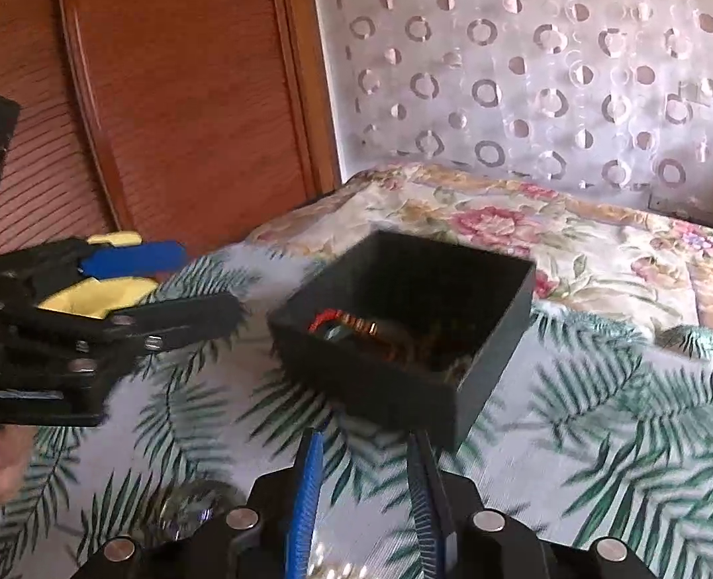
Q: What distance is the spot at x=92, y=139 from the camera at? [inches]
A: The depth is 28.5in.
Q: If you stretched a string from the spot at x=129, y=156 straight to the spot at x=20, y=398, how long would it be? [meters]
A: About 0.924m.
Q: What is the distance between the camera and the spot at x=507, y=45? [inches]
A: Maybe 63.0in.
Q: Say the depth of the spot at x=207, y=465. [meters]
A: The depth is 0.219m.
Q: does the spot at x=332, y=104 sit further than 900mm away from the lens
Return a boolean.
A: true
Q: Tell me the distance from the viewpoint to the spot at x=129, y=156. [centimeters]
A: Roughly 82.6cm.
